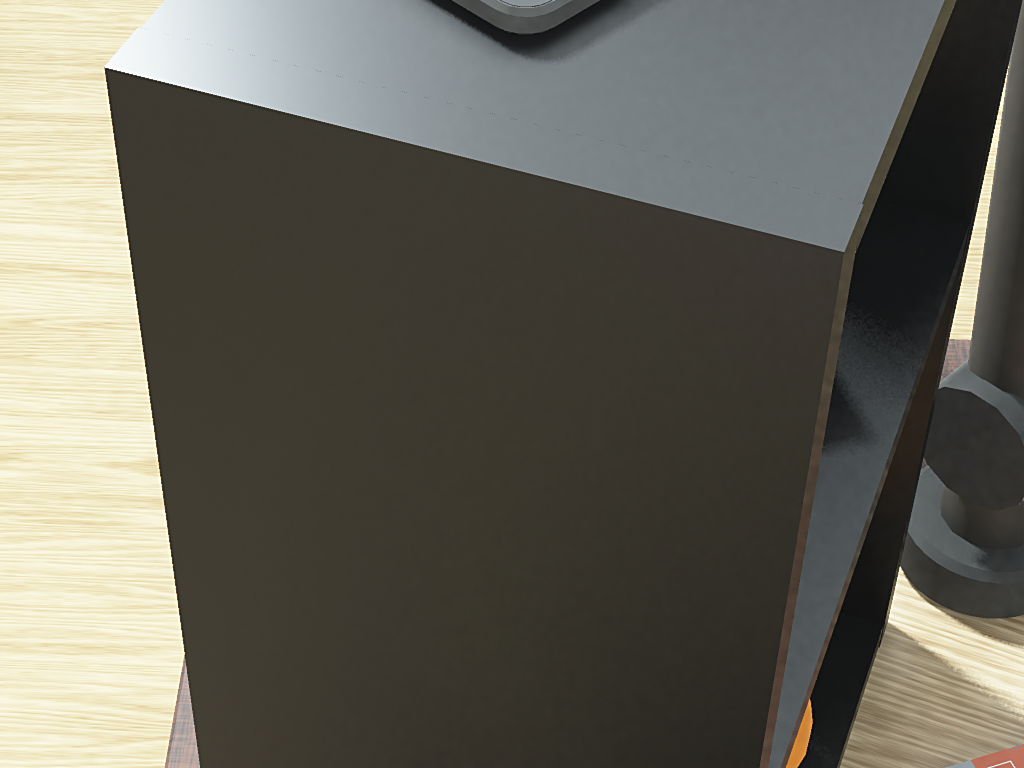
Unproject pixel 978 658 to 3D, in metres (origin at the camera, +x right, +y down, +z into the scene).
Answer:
(0.231, 0.136, 1.090)

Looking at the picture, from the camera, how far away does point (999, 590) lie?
42.85 inches

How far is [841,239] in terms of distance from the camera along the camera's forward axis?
1.624 ft

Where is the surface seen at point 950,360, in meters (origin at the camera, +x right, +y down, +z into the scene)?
(0.247, -0.013, 1.245)

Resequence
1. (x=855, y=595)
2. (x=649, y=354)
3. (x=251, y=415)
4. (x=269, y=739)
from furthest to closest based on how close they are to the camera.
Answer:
(x=855, y=595), (x=269, y=739), (x=251, y=415), (x=649, y=354)

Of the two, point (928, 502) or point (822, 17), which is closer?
point (822, 17)

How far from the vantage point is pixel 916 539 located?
110.3 centimetres

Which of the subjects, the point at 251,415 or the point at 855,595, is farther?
the point at 855,595

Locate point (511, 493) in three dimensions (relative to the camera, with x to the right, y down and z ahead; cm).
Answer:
(0.0, 2.9, 58.7)

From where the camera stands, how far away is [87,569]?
2253 mm

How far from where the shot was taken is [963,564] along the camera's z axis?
3.569 feet

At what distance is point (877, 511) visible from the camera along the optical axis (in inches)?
40.59

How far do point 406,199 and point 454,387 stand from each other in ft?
0.197

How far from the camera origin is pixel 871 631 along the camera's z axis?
1078 mm

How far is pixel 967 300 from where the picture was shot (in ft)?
8.430

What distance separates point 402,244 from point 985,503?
583 mm

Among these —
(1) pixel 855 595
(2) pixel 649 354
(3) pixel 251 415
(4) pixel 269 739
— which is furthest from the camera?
(1) pixel 855 595

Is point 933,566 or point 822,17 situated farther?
point 933,566

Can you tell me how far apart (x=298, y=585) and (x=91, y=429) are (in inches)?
70.46

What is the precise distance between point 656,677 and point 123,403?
1.867 metres

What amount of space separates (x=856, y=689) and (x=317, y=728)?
42.4 centimetres

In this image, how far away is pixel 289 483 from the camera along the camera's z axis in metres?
0.618

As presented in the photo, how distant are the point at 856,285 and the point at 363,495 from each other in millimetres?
324
